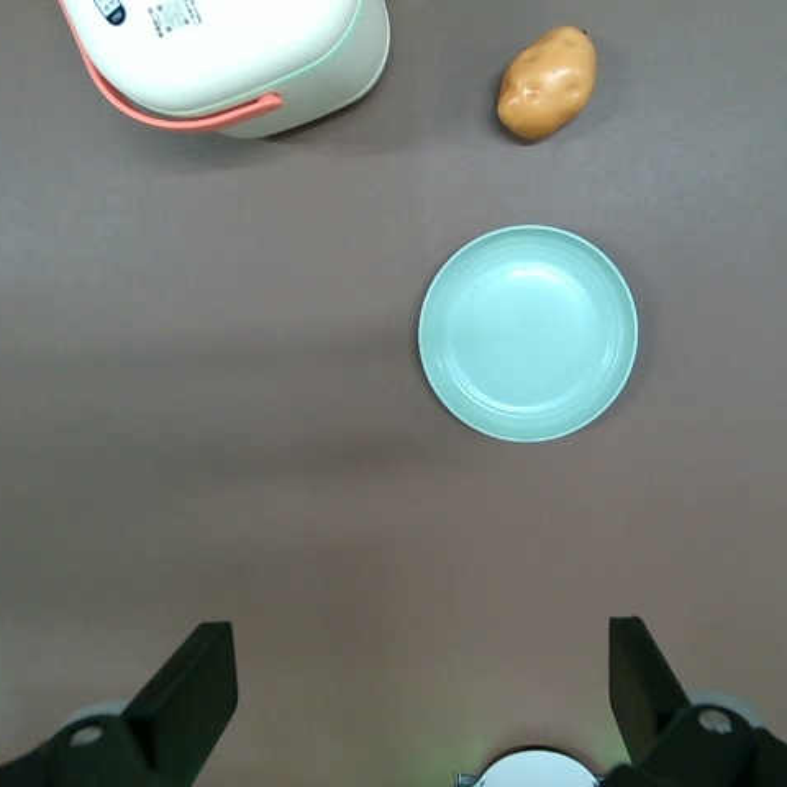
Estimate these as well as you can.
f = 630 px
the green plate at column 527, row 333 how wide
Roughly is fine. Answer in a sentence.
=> The real width of the green plate at column 527, row 333 is roughly 8 in.
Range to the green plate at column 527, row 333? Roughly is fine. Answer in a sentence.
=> The green plate at column 527, row 333 lies at roughly 23 in from the camera.
